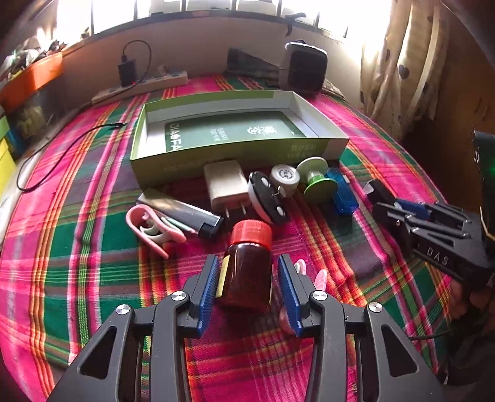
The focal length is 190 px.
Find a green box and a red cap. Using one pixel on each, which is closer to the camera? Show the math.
Green box: at (258, 129), depth: about 24.3 cm
Red cap: at (250, 231), depth: about 11.5 cm
Depths: 11.5 < 24.3
Closer: red cap
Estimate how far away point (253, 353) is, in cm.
9.3
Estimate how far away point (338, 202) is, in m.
0.163
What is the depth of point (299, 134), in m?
0.248
